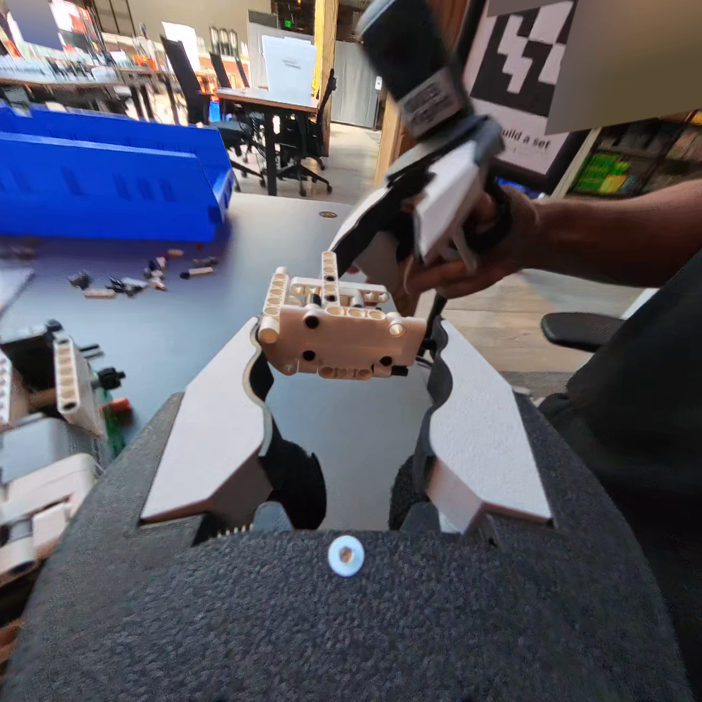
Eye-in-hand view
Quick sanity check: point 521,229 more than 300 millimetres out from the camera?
No

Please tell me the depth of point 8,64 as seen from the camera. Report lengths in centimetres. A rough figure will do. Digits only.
218

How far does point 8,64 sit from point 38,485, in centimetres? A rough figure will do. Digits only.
386

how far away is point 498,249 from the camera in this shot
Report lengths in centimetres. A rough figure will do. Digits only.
24

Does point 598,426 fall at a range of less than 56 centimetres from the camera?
Yes

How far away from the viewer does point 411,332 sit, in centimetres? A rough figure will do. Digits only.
11

